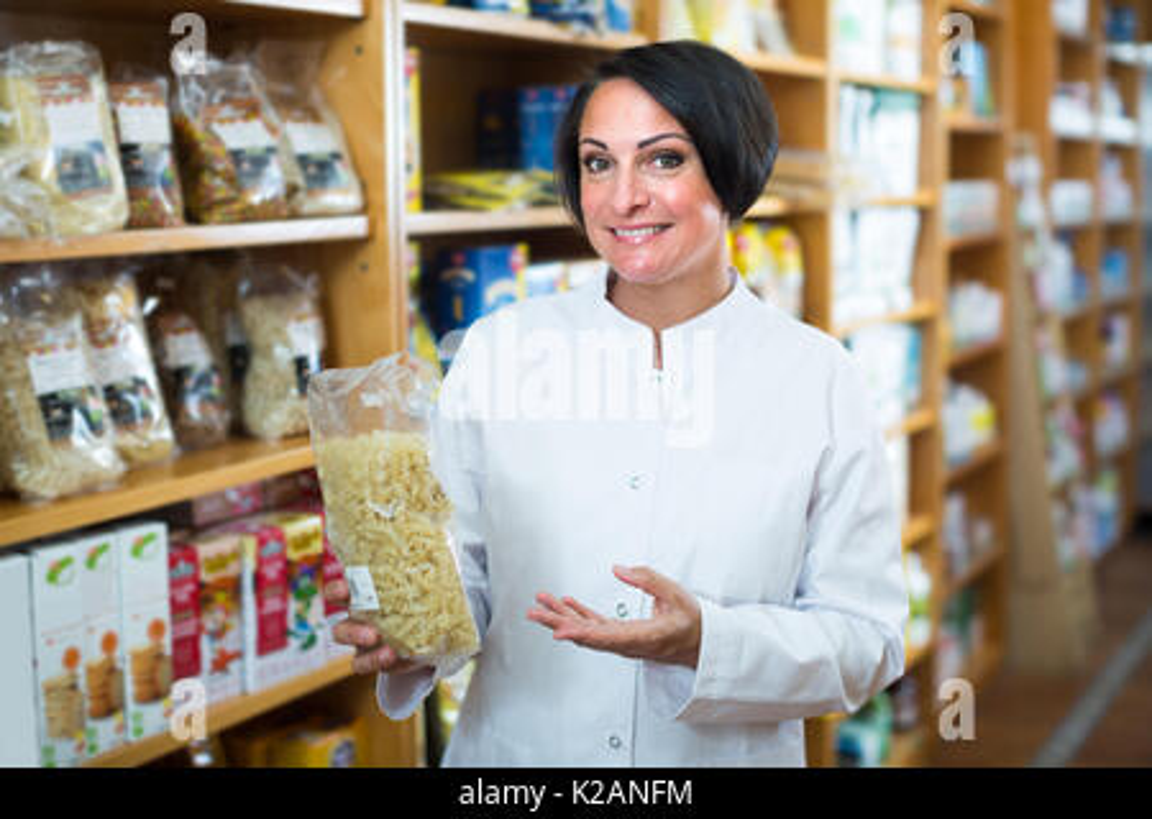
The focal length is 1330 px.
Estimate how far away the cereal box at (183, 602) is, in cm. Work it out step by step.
Opposite edges: (183, 540), (188, 679)
Real size ≈ 18.4 cm
Apparent size = √((188 - 183)² + (679 - 540)²) = 139 px
Depth = focal length · real size / apparent size = 1330 · 18.4 / 139 = 176.1 cm
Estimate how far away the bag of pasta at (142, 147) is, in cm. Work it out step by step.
Opposite edges: (136, 67), (156, 228)
Real size ≈ 20.4 cm
Apparent size = √((156 - 136)² + (228 - 67)²) = 162 px
Depth = focal length · real size / apparent size = 1330 · 20.4 / 162 = 167.5 cm
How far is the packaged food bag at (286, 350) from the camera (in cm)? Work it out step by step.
Opposite edges: (278, 263), (285, 437)
Real size ≈ 25.0 cm
Apparent size = √((285 - 278)² + (437 - 263)²) = 174 px
Depth = focal length · real size / apparent size = 1330 · 25.0 / 174 = 191.1 cm
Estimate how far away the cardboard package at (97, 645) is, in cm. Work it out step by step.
Opposite edges: (95, 534), (103, 751)
Real size ≈ 26.3 cm
Apparent size = √((103 - 95)² + (751 - 534)²) = 217 px
Depth = focal length · real size / apparent size = 1330 · 26.3 / 217 = 161.2 cm
